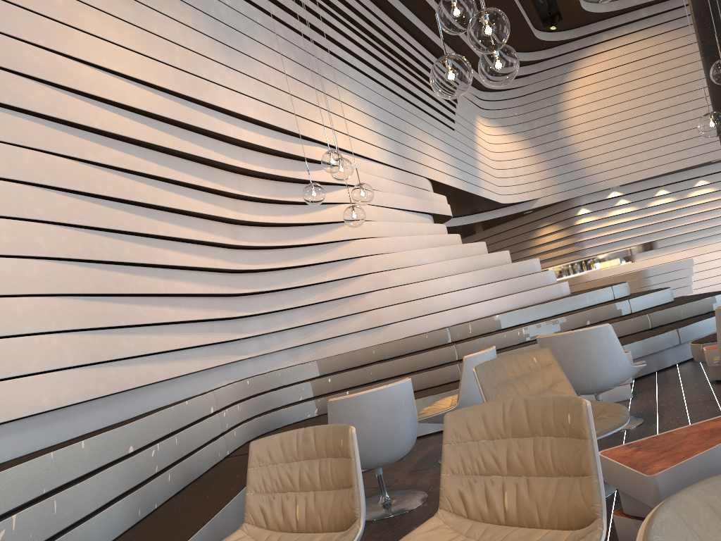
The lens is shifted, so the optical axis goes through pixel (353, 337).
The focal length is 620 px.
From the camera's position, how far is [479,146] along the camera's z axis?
11.8 meters

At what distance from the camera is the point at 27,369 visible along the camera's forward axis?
276 centimetres

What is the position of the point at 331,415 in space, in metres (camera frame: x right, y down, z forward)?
(-0.13, 0.46, 3.63)

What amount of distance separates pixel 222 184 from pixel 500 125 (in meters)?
9.85

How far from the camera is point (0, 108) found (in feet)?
9.51

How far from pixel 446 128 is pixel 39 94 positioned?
777cm

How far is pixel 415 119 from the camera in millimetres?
8512

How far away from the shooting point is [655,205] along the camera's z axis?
1331 cm

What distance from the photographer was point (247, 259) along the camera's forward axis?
5.20 meters

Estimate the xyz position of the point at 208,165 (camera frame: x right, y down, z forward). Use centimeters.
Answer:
(-106, -126, 455)

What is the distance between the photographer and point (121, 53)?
144 inches

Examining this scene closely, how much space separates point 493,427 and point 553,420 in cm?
23

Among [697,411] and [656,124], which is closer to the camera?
[697,411]

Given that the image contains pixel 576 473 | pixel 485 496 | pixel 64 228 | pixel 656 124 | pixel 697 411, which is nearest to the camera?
pixel 576 473

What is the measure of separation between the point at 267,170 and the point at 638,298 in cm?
446

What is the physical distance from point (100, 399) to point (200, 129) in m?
2.00

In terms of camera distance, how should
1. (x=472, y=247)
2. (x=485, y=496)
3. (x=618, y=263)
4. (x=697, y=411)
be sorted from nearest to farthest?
(x=485, y=496) < (x=697, y=411) < (x=472, y=247) < (x=618, y=263)

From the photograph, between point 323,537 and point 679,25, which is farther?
point 679,25

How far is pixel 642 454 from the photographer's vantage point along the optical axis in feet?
8.18

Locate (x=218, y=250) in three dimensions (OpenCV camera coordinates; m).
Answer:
(-1.04, -0.67, 4.78)

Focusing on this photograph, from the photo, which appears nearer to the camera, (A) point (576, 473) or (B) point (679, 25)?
(A) point (576, 473)

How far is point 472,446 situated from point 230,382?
3492mm

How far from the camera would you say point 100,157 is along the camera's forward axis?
345 cm
